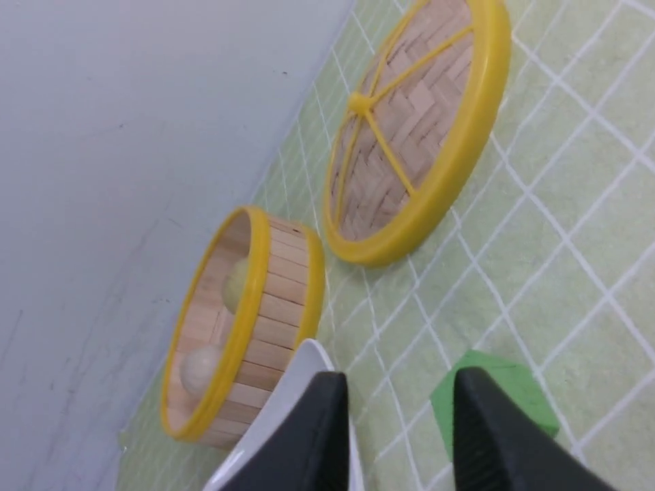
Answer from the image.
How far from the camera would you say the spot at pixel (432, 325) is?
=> ~36.1 centimetres
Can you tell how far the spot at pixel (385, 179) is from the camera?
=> ~42.8 centimetres
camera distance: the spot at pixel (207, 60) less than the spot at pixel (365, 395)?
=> No
